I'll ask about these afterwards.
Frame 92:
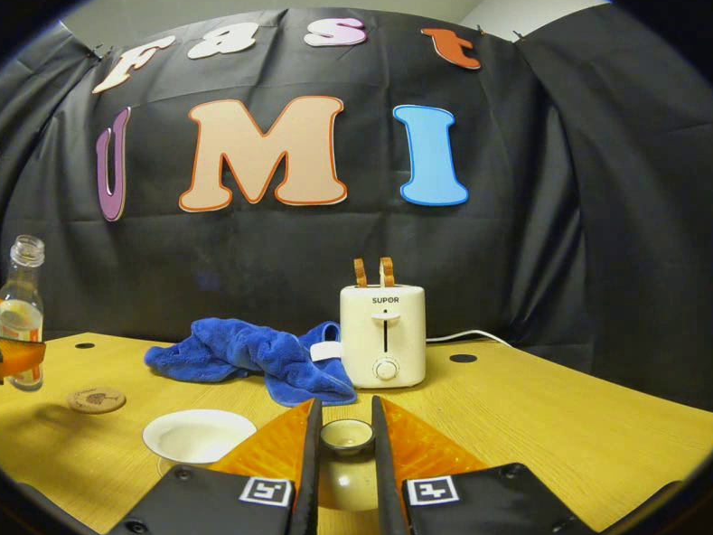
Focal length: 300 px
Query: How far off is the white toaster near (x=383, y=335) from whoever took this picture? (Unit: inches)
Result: 16.1
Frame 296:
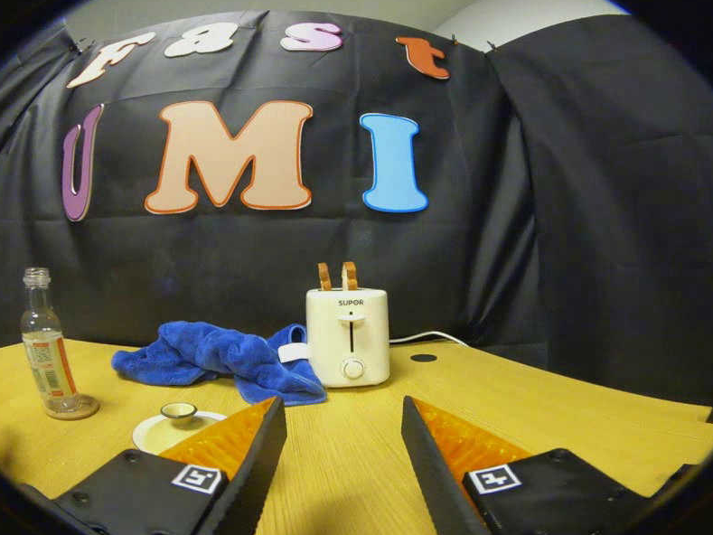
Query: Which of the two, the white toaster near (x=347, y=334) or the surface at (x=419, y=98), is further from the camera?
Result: surface at (x=419, y=98)
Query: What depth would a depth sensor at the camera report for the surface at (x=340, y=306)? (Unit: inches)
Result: 17.0
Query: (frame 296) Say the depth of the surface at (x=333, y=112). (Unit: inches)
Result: 26.1
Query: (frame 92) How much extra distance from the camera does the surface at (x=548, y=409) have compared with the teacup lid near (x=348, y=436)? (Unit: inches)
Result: 6.3
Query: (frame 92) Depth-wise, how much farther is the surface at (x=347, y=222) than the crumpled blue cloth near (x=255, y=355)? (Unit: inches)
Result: 8.7
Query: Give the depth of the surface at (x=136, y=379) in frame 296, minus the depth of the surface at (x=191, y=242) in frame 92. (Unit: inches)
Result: -9.2
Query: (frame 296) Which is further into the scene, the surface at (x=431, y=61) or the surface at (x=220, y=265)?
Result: surface at (x=431, y=61)
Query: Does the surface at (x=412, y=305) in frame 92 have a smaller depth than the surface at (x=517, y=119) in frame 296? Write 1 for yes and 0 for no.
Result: 1
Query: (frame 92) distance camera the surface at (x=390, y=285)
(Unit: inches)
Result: 19.9
